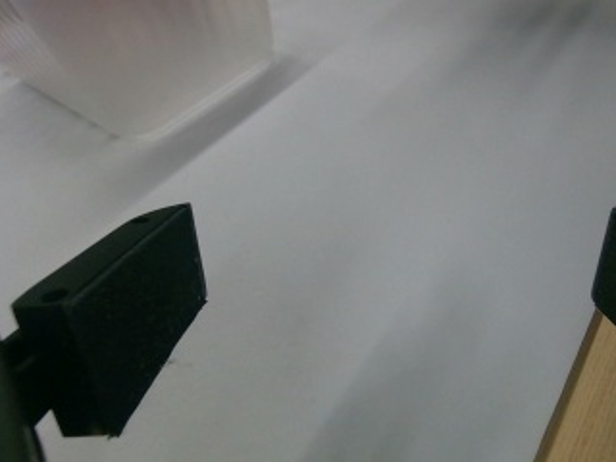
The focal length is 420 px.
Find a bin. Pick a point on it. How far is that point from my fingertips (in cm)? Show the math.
Where the fingertips would meet: at (407, 255), depth: about 11.2 cm
Bin: at (143, 58), depth: about 22.4 cm
Ahead = object depth - fingertip depth = 22.4 - 11.2 = 11.2 cm
Right of the fingertips: about -13.2 cm
Down from the fingertips: about -9.9 cm
Distance = sqrt(ahead^2 + right^2 + down^2) = sqrt(11.2^2 + (-13.2)^2 + (-9.9)^2) = 19.9 cm
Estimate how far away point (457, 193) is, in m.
0.208
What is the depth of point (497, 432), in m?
0.137
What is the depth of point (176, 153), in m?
0.245
